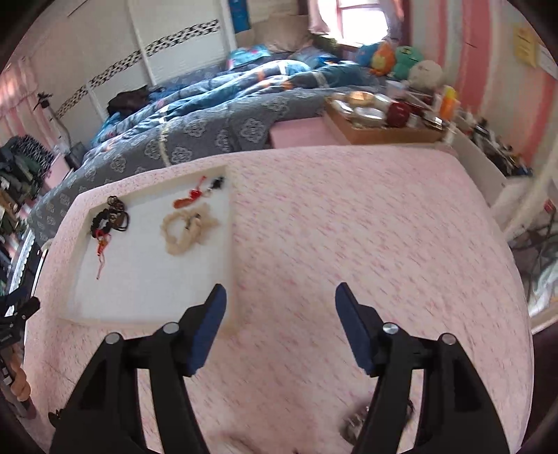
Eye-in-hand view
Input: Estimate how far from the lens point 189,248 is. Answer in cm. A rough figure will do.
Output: Its depth is about 27 centimetres.
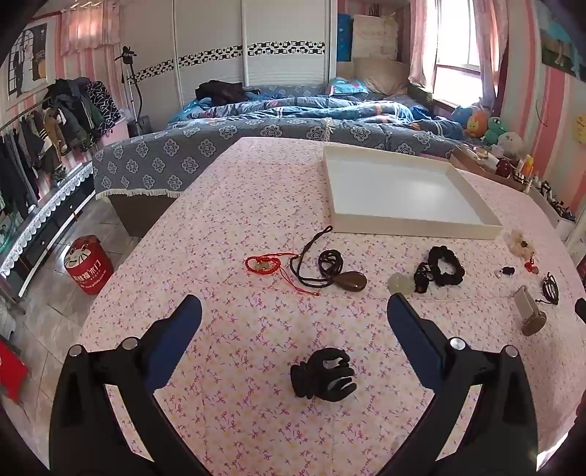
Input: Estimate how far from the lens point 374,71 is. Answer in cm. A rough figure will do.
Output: Its depth is about 198 centimetres.
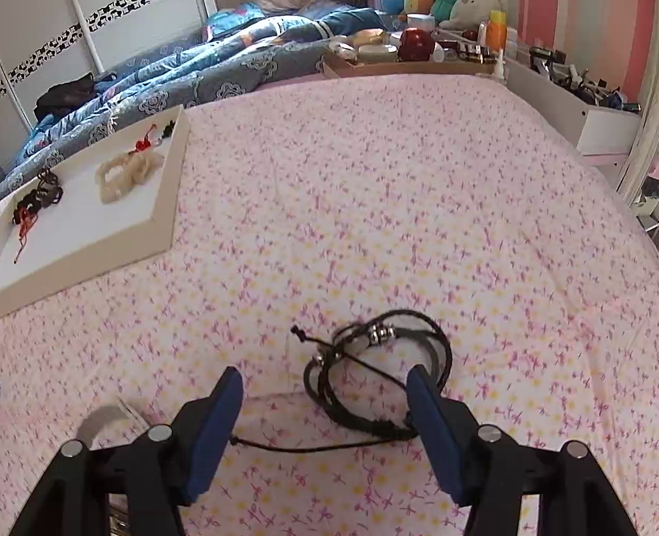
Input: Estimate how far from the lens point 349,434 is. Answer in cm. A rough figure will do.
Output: Its depth is about 14 centimetres.
